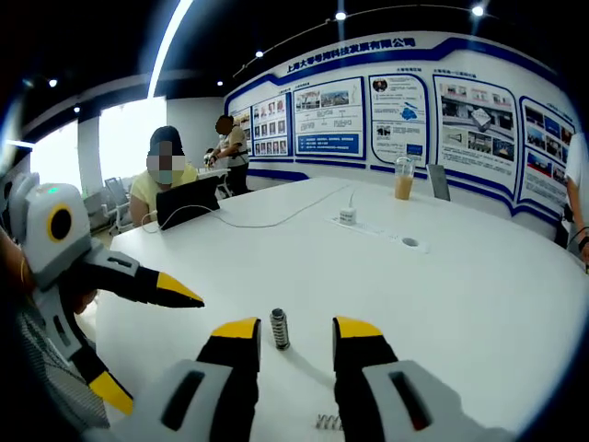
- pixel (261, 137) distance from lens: 3319 millimeters
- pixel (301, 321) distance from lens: 216 millimeters
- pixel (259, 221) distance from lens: 521 millimeters
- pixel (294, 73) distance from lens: 2283 millimeters
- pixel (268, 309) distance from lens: 235 millimeters
